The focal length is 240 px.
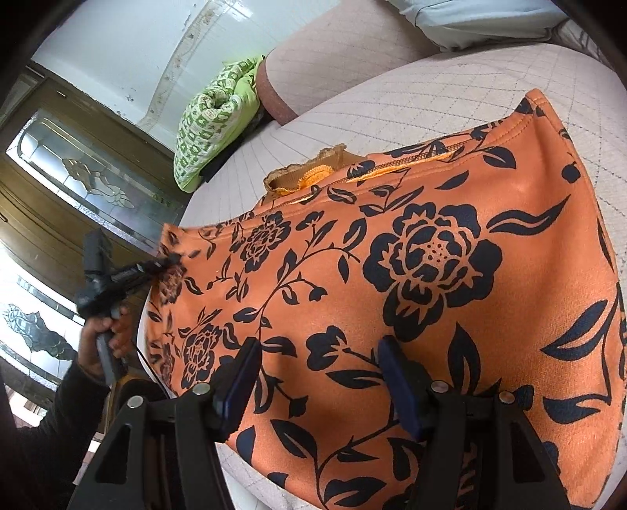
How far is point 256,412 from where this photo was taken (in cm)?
12.9

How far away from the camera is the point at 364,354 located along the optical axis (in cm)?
11.7

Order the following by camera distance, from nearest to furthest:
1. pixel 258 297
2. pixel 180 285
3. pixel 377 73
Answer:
1. pixel 258 297
2. pixel 180 285
3. pixel 377 73

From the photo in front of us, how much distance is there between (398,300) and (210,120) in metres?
0.673

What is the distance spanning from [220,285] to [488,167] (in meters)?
0.256

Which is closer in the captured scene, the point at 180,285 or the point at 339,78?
the point at 180,285

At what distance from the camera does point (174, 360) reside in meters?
0.225

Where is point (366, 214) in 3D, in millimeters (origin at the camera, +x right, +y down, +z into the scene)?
(35, -41, 159)

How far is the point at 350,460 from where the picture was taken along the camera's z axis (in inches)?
3.54

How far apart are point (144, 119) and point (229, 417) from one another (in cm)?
162.0

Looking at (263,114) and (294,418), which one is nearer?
(294,418)

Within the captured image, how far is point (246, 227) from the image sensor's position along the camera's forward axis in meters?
0.282

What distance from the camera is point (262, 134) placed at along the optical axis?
63.7 cm

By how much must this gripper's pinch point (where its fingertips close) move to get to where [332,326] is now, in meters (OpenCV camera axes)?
(0.008, -0.007, 0.006)

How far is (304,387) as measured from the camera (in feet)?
0.409

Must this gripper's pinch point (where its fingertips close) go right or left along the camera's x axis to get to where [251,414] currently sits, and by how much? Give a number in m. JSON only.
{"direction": "left", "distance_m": 0.042}

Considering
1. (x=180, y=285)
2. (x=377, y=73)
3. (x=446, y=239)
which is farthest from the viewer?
(x=377, y=73)

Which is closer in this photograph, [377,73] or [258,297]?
[258,297]

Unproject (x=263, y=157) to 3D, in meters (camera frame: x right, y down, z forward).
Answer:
(-0.118, -0.264, 0.492)

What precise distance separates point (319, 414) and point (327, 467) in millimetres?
30

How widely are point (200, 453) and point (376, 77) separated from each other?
1.908 feet

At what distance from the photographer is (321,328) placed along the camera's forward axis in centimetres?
13.8

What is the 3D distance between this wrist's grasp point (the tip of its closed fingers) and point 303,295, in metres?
0.039

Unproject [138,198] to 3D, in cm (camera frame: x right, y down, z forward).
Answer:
(-97.9, -41.9, 100.8)

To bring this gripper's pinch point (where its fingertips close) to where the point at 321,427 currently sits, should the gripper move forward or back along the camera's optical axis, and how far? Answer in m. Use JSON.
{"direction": "back", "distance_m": 0.022}

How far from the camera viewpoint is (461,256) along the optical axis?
0.102m
